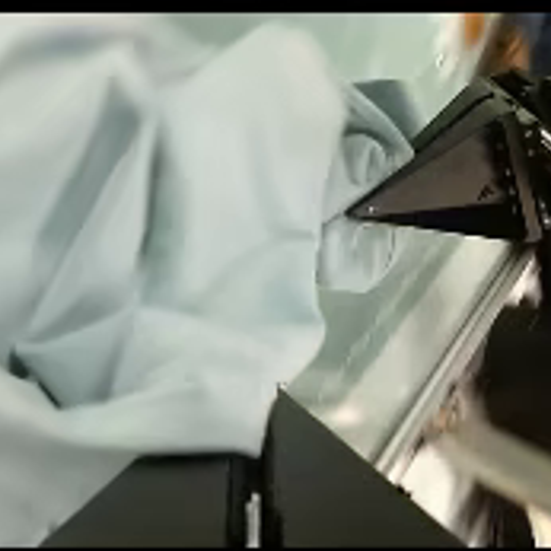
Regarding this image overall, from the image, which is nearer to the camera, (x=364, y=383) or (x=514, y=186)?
(x=514, y=186)

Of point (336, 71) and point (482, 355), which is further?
point (482, 355)

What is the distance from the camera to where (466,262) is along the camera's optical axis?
56.2 centimetres

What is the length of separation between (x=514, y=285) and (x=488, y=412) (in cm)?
11.2

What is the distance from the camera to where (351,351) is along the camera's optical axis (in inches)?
18.12

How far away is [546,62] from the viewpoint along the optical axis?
0.532m

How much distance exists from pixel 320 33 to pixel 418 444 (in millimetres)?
276

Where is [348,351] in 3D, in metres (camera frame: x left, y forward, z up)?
(-0.044, 0.458, -0.046)

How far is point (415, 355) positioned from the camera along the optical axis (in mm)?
517

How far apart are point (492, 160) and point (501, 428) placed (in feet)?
0.922

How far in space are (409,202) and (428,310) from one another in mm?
226

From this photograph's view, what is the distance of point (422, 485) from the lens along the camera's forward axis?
20.79 inches

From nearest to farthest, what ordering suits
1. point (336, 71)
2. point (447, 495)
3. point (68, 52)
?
point (68, 52) → point (336, 71) → point (447, 495)

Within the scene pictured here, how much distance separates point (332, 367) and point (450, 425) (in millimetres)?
133

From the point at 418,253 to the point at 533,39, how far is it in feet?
0.569

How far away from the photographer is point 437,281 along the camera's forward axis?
0.534 meters

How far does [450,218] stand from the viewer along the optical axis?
1.049ft

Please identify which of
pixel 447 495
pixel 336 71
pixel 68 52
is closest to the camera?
pixel 68 52

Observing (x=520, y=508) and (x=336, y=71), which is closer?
(x=336, y=71)

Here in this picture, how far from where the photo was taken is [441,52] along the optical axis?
52.3cm

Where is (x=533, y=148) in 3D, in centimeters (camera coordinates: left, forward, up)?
(-10.6, 31.6, 5.2)

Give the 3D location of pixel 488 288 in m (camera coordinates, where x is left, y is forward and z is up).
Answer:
(-0.164, 0.593, -0.010)

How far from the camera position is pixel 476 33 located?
21.95 inches
